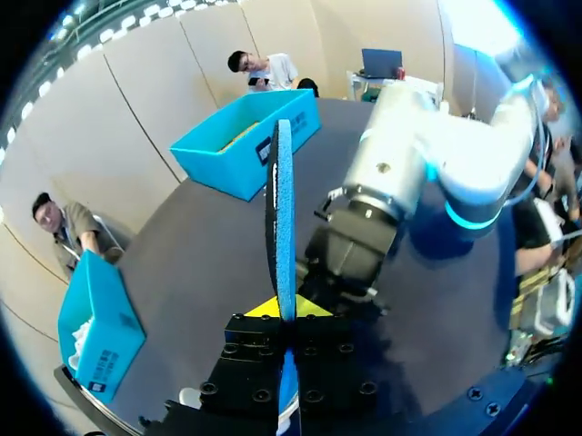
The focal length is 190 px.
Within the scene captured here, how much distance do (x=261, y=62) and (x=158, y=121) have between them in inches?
39.25

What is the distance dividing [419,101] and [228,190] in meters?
0.437

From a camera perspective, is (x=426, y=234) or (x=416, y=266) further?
(x=426, y=234)

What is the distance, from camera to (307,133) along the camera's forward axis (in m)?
0.536

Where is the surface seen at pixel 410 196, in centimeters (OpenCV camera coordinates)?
(12.6, -2.7, 17.0)

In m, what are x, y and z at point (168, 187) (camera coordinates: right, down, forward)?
(-1.116, -0.321, 1.505)

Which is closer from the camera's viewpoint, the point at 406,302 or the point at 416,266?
the point at 406,302

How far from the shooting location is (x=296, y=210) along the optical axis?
0.393 meters

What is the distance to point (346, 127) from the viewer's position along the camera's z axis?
551 mm

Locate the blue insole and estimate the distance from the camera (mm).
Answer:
[284,210], 84 mm

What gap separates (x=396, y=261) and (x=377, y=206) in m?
0.157

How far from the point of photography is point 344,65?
1.726 meters

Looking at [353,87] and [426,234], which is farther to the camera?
[353,87]

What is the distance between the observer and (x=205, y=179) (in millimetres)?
492

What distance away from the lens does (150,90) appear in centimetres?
97.0

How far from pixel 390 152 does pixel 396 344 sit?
0.259m

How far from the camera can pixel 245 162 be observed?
1.270 ft

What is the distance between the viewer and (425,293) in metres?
0.234
